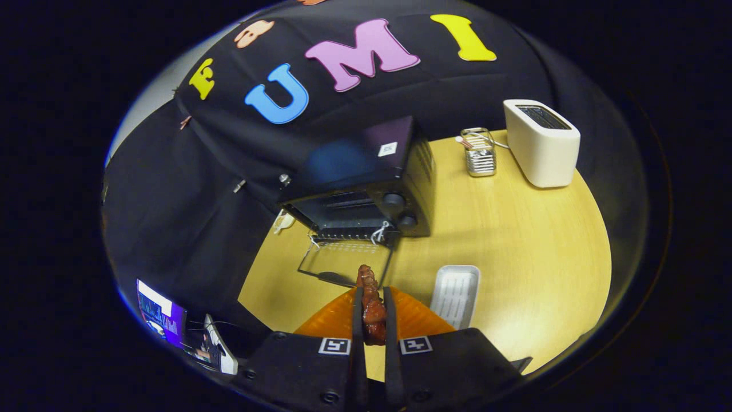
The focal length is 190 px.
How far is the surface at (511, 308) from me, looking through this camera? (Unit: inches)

Somewhere near 7.9in.

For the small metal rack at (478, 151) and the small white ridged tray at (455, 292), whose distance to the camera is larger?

The small metal rack is deeper.

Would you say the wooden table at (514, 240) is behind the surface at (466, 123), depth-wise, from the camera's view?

no

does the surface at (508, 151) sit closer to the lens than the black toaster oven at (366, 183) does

no

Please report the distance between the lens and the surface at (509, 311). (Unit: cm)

Its depth is about 20.0cm.

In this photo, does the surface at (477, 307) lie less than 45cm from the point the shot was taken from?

yes

